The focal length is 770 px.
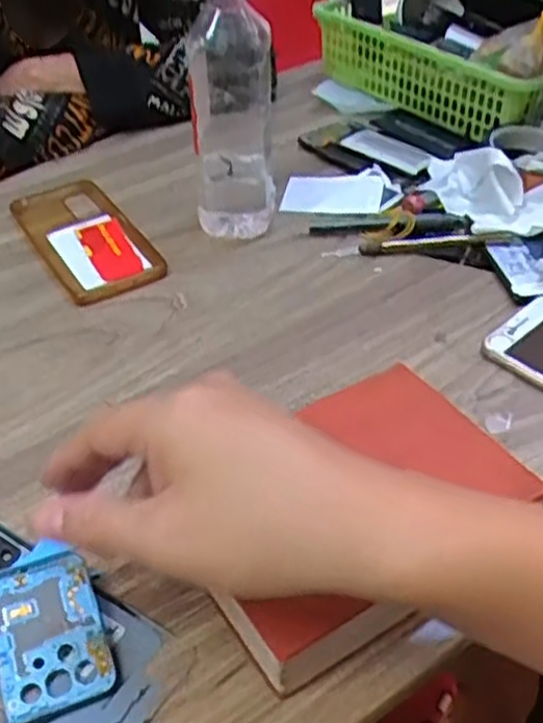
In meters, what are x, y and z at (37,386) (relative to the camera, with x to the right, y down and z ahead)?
(-0.151, 0.016, 0.498)

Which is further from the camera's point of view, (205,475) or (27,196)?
(27,196)

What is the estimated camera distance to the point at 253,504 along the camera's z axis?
0.272 meters

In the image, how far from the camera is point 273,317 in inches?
21.54

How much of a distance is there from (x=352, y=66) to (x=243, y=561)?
67.0 cm

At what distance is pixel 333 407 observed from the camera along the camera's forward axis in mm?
420

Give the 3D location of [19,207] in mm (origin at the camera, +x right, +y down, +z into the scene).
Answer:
(-212, -129, 653)

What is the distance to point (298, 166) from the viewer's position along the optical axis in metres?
0.727

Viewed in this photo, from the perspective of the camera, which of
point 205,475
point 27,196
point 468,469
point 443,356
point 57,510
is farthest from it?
point 27,196

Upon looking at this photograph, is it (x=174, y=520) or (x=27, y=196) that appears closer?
(x=174, y=520)

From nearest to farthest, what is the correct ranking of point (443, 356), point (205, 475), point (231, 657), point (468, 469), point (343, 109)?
point (205, 475) < point (231, 657) < point (468, 469) < point (443, 356) < point (343, 109)

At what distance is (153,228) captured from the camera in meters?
0.635

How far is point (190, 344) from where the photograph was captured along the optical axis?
52.5 centimetres

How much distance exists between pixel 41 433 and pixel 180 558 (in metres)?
0.219

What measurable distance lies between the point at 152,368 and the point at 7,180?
29.9 centimetres

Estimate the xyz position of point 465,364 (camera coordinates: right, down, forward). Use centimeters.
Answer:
(12.6, 0.2, 50.4)

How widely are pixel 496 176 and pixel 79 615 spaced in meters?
0.451

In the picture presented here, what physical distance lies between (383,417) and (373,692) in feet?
0.457

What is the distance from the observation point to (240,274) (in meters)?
0.597

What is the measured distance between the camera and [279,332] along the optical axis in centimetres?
53.2

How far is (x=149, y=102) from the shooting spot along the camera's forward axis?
0.762 meters

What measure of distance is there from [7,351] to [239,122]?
24.8 centimetres

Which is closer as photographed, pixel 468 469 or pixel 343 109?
pixel 468 469
